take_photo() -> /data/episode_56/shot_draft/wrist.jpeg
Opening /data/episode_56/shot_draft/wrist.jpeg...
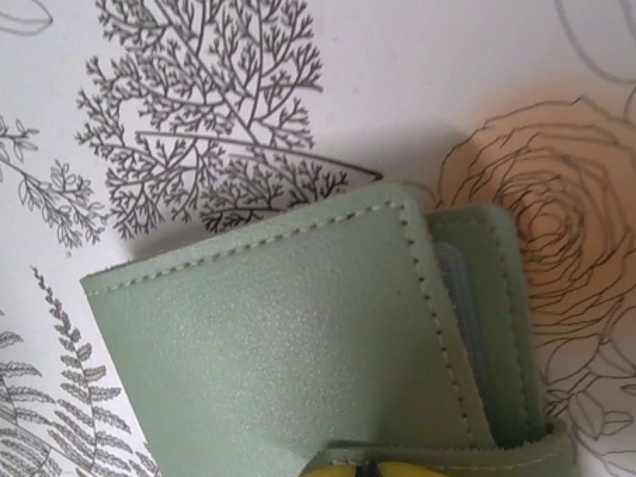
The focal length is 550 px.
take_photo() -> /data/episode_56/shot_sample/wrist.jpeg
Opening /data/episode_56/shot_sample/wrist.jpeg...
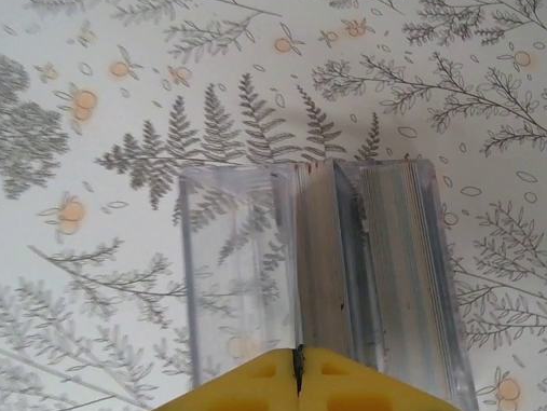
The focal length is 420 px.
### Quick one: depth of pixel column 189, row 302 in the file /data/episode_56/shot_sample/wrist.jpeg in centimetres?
Roughly 20 cm.

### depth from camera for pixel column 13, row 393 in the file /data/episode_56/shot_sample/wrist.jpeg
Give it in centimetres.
Approximately 19 cm.

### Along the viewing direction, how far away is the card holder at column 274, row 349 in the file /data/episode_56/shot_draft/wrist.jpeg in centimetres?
The camera is 9 cm from the card holder at column 274, row 349 in the file /data/episode_56/shot_draft/wrist.jpeg.

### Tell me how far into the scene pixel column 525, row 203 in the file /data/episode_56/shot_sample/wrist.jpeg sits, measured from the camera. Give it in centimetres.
Estimated at 21 cm.

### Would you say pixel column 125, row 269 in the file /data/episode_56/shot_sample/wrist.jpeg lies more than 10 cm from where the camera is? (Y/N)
Y

